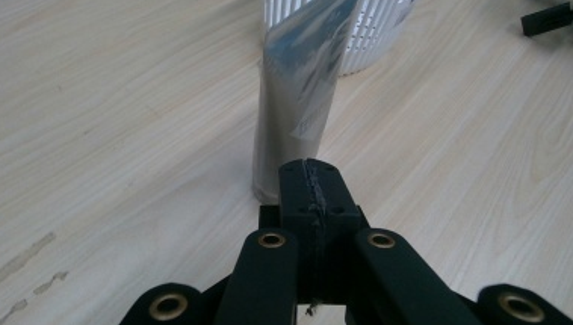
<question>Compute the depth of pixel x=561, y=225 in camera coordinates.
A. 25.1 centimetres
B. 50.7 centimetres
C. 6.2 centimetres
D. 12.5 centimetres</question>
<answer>A. 25.1 centimetres</answer>
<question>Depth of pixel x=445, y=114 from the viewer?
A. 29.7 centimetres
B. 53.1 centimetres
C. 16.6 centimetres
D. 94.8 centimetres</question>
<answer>A. 29.7 centimetres</answer>
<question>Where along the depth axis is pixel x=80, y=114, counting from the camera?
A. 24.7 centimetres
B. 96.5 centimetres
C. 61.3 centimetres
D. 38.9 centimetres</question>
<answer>A. 24.7 centimetres</answer>
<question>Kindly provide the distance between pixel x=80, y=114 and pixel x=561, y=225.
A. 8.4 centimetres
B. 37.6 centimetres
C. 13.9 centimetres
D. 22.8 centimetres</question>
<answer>B. 37.6 centimetres</answer>
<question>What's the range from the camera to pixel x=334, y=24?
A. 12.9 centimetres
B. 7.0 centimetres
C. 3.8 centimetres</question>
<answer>A. 12.9 centimetres</answer>
